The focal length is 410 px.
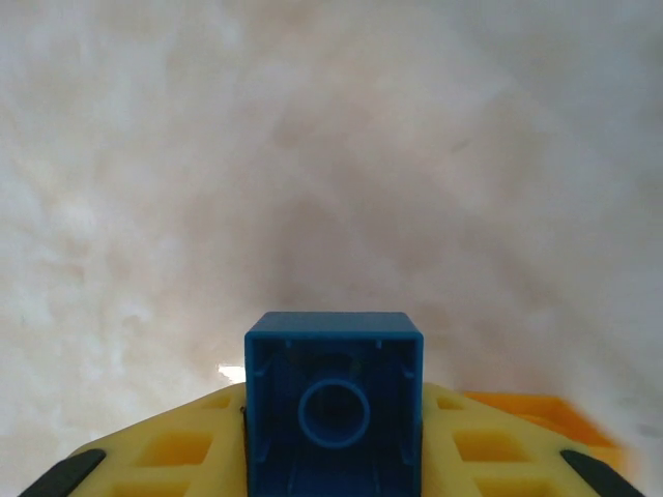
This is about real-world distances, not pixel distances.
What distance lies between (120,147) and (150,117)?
1.4cm

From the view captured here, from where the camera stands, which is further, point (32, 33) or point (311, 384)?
point (32, 33)

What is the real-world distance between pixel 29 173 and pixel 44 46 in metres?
0.042

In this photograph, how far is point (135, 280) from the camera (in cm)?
13.1

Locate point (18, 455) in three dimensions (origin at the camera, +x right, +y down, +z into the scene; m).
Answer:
(-0.106, 0.068, 0.136)

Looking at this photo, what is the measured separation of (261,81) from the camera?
12.6cm

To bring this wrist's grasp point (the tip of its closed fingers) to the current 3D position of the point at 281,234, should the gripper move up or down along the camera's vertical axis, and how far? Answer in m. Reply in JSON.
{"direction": "up", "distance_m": 0.041}

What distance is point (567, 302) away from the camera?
12.0 cm

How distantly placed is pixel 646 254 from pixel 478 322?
0.052 metres

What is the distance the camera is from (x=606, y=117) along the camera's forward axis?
0.385 ft

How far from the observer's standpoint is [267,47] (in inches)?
4.93

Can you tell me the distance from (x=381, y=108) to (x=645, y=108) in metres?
0.076

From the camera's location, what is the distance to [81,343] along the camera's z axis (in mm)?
133

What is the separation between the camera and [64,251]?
0.133 meters

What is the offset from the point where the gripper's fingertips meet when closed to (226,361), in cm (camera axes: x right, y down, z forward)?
(-3.4, -0.1, 3.6)

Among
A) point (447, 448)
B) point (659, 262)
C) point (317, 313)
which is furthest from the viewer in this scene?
point (659, 262)

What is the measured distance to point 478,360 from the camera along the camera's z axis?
123 mm

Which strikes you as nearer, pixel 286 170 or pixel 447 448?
pixel 447 448

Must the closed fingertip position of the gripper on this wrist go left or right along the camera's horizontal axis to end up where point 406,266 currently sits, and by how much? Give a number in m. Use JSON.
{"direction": "right", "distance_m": 0.022}

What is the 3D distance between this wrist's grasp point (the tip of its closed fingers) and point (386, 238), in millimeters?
53

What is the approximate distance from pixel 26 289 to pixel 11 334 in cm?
1.6

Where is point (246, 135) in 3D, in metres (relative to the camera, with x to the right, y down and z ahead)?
(-0.027, -0.037, 0.127)

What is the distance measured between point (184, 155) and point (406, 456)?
0.106m

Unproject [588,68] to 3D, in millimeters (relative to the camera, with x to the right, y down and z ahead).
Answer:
(75, -54, 117)

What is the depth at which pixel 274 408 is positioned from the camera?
81mm

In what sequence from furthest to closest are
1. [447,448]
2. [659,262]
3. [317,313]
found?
[659,262] → [317,313] → [447,448]

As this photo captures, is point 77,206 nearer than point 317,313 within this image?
No
